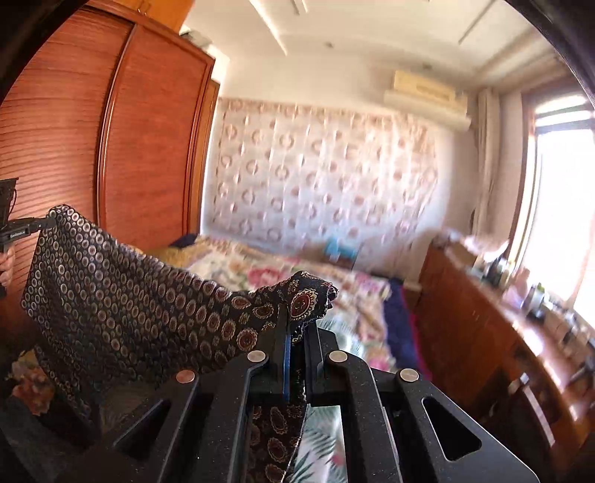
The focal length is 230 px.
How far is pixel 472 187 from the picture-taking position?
1.83 m

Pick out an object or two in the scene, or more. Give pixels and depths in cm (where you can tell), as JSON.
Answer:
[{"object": "bed", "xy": [268, 271], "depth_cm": 148.8}, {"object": "long wooden cabinet", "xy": [501, 352]}]

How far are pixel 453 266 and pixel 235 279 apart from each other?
1.62m

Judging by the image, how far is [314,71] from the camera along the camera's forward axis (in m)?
1.86

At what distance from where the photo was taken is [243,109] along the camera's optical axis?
2124 mm

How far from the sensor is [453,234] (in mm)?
1812

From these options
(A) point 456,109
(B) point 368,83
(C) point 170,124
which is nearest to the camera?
(C) point 170,124

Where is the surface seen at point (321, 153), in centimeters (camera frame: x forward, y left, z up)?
(210.7, -24.8, 98.4)

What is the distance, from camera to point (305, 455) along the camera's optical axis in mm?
260

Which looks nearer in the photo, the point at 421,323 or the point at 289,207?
the point at 421,323

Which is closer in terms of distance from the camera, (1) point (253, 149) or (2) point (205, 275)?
(2) point (205, 275)

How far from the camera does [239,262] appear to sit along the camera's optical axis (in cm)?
151.4

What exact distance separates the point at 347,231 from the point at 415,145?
1119mm

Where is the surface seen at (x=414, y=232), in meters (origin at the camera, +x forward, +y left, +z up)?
(2.107, -1.179, 0.222)

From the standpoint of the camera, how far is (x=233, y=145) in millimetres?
2266

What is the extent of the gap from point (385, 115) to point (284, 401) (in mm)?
2430

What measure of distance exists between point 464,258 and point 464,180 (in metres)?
0.94

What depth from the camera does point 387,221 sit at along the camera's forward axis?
7.022 ft
